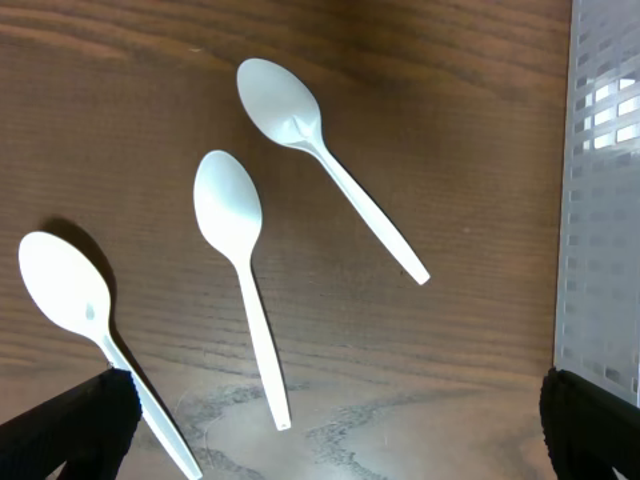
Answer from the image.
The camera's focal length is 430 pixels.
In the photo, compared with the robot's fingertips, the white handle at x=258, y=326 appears higher.
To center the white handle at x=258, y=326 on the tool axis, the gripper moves 4.4 cm left and 8.6 cm down.
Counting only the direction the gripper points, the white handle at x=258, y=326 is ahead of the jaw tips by 13.7 cm.
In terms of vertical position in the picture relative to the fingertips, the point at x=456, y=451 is further down.
